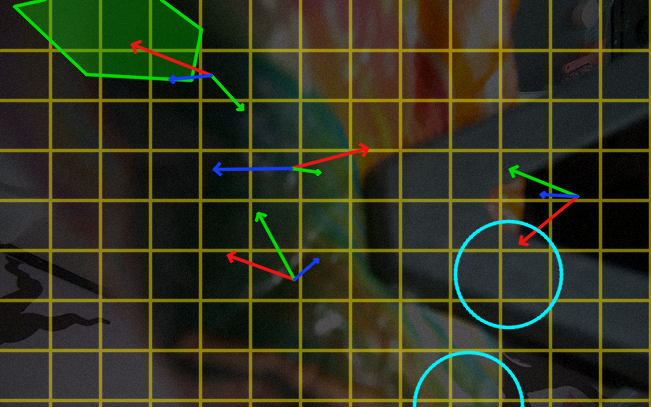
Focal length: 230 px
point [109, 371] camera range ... 17 in
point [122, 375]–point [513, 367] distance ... 29 in
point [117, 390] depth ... 17 in
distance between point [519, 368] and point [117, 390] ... 29 in
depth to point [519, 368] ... 16 in
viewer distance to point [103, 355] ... 17 in
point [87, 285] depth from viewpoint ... 18 in
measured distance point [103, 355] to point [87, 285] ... 5 in
